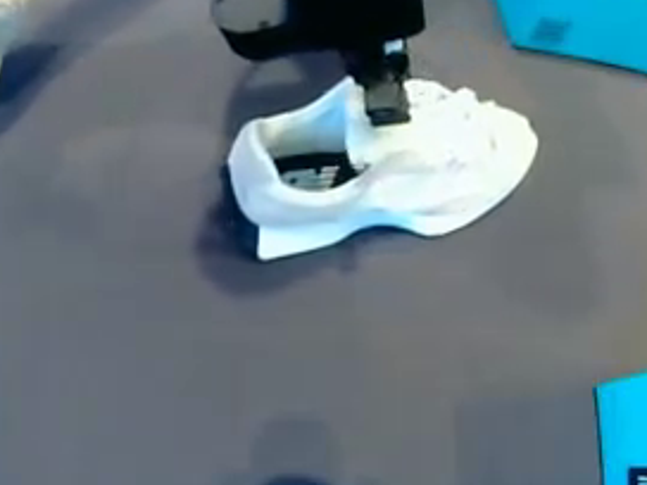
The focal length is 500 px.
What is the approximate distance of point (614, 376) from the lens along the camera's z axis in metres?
0.410

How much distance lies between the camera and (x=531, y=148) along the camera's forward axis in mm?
435

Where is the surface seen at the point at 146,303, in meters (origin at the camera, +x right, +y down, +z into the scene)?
(-0.155, 0.050, 0.418)

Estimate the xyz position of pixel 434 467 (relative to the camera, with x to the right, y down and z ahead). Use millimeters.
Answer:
(92, 182, 374)

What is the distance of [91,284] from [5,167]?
0.192m

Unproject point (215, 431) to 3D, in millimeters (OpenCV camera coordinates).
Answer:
(-89, 151, 379)

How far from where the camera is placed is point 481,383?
403mm

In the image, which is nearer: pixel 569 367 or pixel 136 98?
pixel 569 367

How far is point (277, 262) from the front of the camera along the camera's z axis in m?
0.437

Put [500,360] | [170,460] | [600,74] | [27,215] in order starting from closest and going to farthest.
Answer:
[170,460] < [500,360] < [27,215] < [600,74]

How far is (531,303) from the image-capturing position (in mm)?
434

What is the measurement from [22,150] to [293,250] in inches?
12.96

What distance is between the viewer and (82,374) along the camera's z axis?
391 mm

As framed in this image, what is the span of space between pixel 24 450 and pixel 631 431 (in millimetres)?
531

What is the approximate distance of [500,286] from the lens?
43.9cm

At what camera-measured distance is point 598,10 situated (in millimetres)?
482

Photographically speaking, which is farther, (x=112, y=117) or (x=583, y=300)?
(x=112, y=117)

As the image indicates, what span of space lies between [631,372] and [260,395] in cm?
35.6

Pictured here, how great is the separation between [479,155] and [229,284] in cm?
24.1

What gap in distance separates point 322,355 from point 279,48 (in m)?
0.249

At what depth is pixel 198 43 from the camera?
1.762ft

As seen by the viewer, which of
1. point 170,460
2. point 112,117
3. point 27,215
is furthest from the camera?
point 112,117
